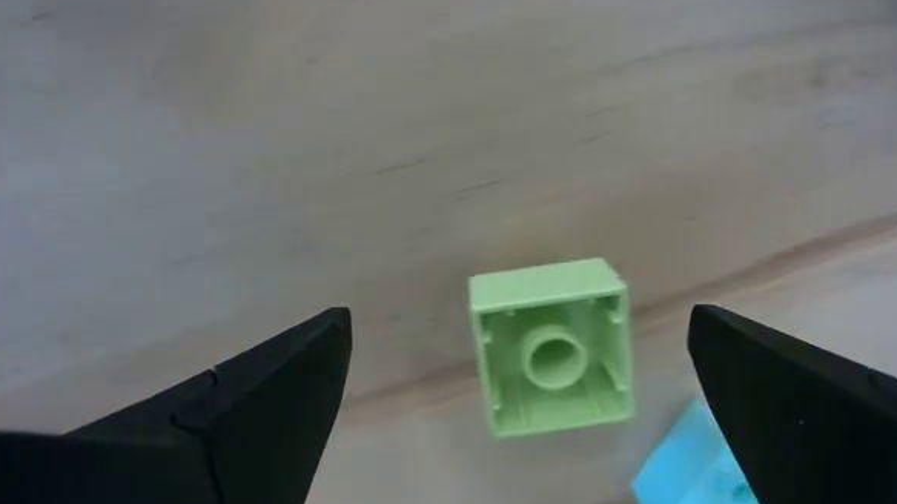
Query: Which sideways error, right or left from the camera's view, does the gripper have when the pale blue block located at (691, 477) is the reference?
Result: left
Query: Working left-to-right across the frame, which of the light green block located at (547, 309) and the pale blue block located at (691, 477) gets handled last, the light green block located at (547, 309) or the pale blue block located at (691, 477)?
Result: the pale blue block
